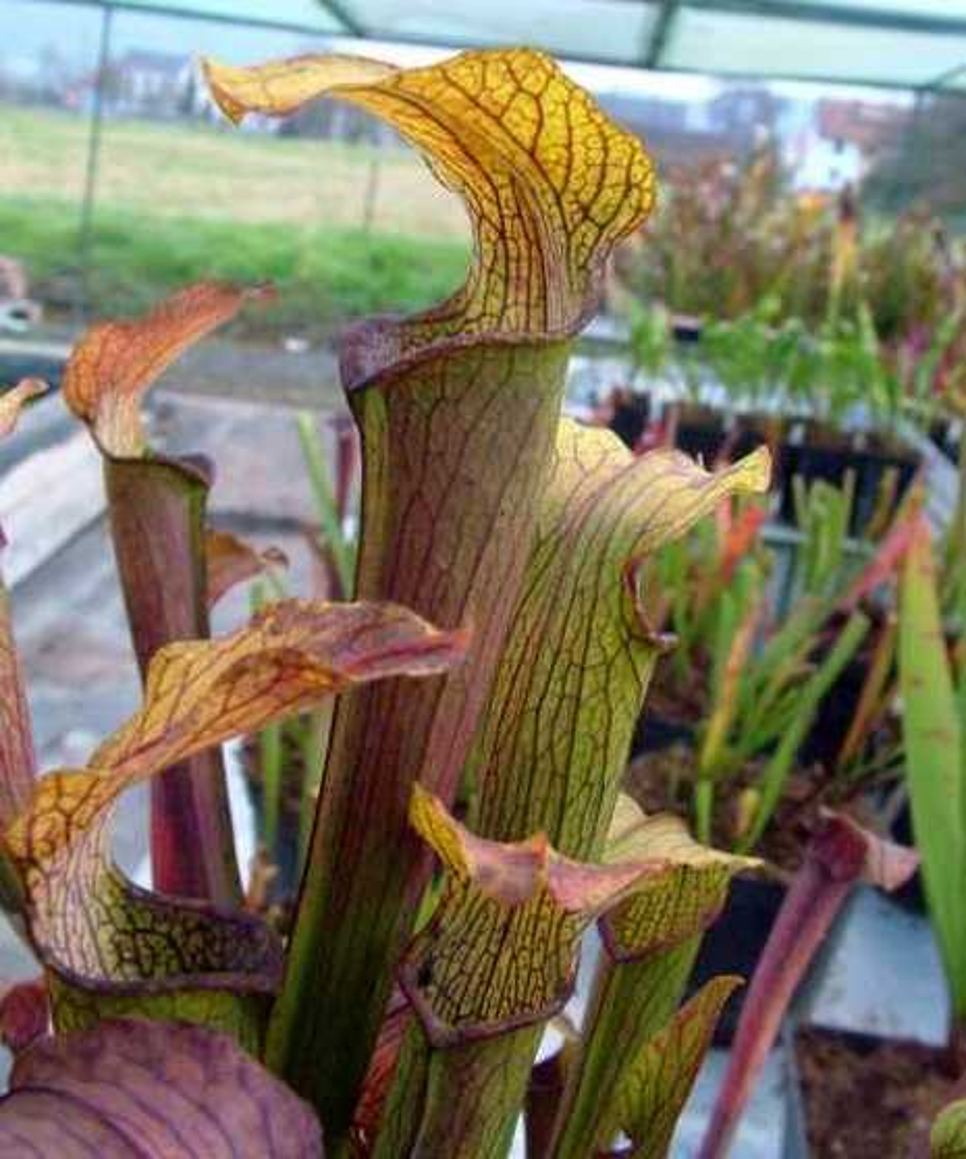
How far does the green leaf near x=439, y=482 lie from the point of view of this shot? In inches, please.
25.8 inches.
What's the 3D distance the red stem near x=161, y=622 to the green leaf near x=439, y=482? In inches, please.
5.3 inches.
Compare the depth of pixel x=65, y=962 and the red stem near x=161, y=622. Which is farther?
The red stem near x=161, y=622.
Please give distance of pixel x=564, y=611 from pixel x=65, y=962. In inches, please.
7.6 inches.
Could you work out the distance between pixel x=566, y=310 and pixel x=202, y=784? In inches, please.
8.6 inches.
